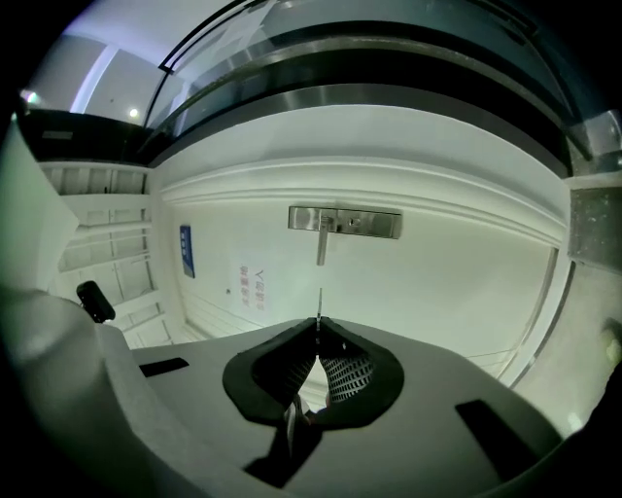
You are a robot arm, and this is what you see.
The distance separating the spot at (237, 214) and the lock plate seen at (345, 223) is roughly 39.9 centimetres.
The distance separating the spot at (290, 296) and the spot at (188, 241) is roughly 63.3 centimetres.
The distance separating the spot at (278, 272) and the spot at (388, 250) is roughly 35.6 centimetres.
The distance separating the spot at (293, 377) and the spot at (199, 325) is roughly 106.7 centimetres.
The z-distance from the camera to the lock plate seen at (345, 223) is 39.8 centimetres.
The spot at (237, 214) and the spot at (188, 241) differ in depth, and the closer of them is the spot at (237, 214).
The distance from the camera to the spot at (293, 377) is 7.3 centimetres.
